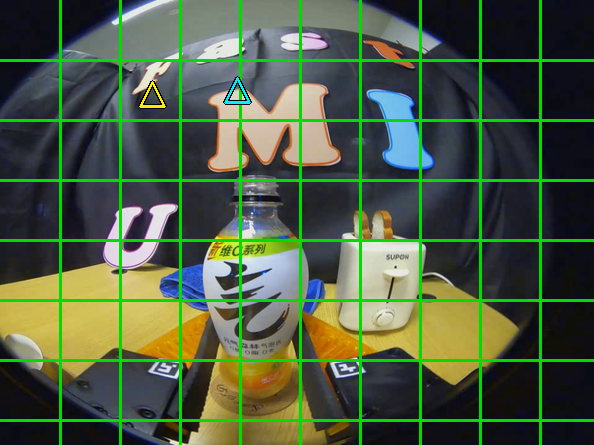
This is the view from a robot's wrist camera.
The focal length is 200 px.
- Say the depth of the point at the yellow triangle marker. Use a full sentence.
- From the lens, the point at the yellow triangle marker is about 54.5 cm away.
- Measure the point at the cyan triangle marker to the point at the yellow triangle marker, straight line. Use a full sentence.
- Measured in 3D, the distance from the point at the cyan triangle marker to the point at the yellow triangle marker is 50.9 cm.
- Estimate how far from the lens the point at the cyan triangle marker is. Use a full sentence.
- Looking through the camera, the point at the cyan triangle marker is about 48.5 cm away.
